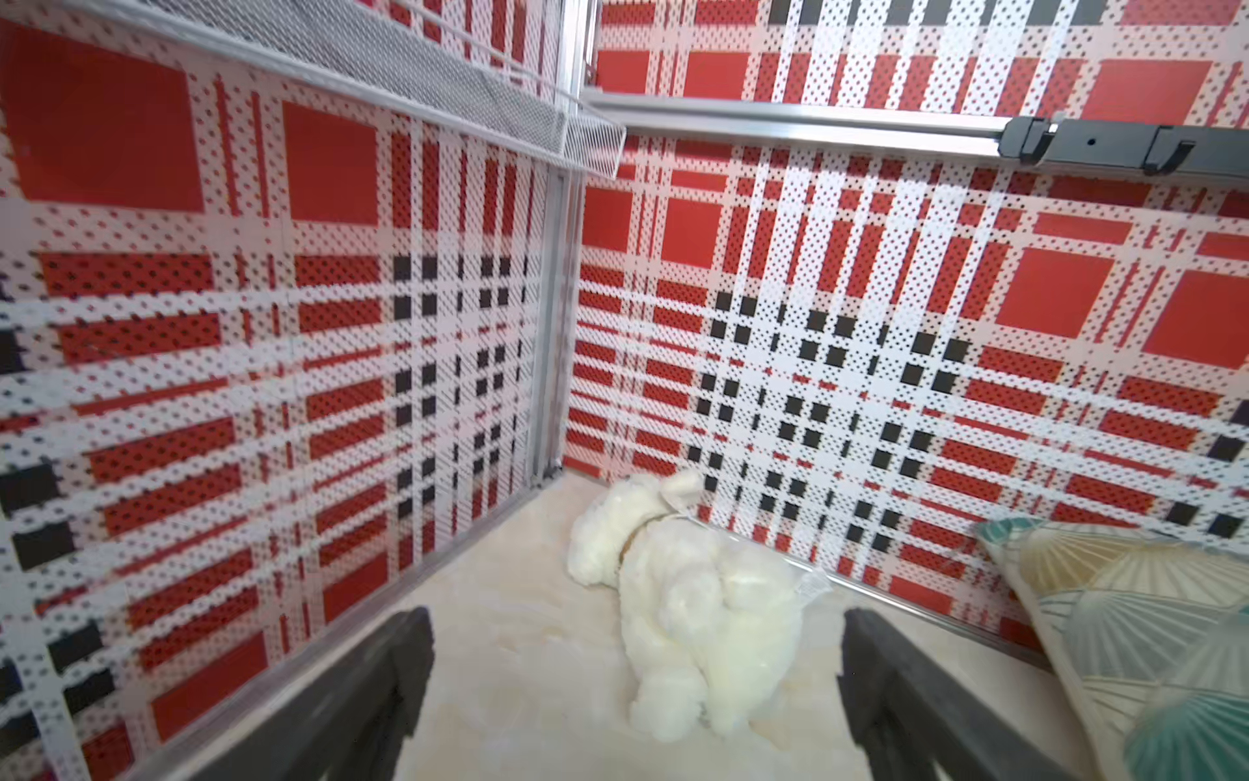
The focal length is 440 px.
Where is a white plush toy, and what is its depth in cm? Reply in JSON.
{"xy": [688, 595], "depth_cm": 30.3}
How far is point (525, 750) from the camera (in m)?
0.29
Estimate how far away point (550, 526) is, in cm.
53.2
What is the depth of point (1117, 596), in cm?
34.5
